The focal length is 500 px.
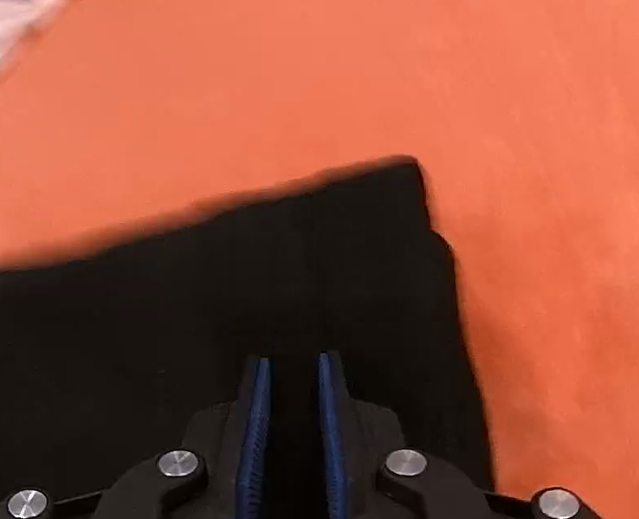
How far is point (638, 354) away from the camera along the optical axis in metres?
0.121

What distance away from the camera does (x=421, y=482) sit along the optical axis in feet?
0.239

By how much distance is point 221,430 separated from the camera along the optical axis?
0.090m

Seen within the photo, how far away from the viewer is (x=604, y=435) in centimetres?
11.1

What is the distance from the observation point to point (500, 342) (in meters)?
0.136

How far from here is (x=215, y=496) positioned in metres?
0.073

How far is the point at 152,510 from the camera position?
65 millimetres

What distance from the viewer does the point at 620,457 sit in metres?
0.105

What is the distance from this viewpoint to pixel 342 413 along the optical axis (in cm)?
9.4
